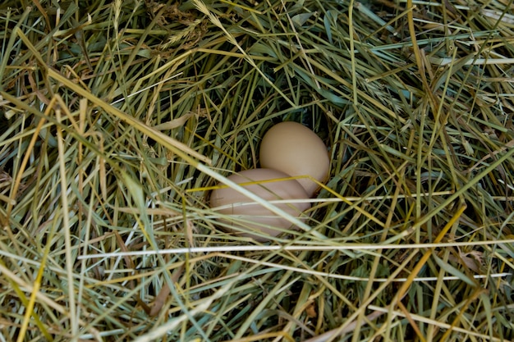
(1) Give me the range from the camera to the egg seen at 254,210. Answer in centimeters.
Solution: 44.4 centimetres
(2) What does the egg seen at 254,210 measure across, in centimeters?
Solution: 4.2 centimetres
